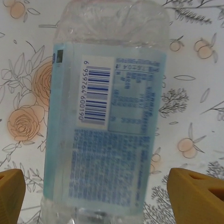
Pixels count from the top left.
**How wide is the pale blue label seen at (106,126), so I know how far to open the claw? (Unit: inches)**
approximately 1.9in

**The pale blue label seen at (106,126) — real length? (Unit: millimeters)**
approximately 76mm

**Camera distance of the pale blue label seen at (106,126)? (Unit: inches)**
approximately 3.3in

